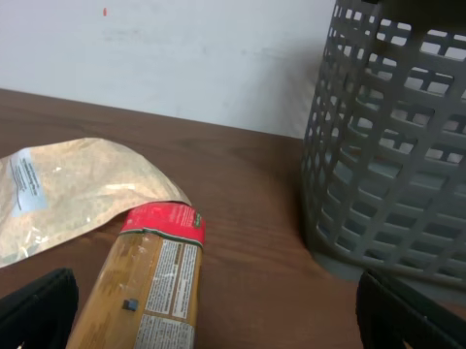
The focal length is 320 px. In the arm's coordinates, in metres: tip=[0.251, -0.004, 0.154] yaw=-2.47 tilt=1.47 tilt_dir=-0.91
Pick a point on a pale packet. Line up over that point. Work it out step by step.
Pale packet: pixel (54, 194)
Where the gripper would land: below the image
Error right in the image ≈ -0.137 m
Error up in the image ≈ 0.197 m
Image right, in the arm's axes = (cos(yaw), sin(yaw)) = (cos(-2.47), sin(-2.47)) = (-0.783, -0.622)
Image up, in the arm's axes = (-sin(yaw), cos(yaw)) = (0.622, -0.783)
Move = error right * image right + error up * image up = -0.137 * (-0.783, -0.622) + 0.197 * (0.622, -0.783) = (0.230, -0.069) m
New position = tip + move = (0.251, -0.004) + (0.230, -0.069) = (0.481, -0.073) m
Distance to move = sqrt(0.230^2 + (-0.069)^2) = 0.240 m
Lined up before moving (within 0.02 m)? 0.240 >= 0.02, so no
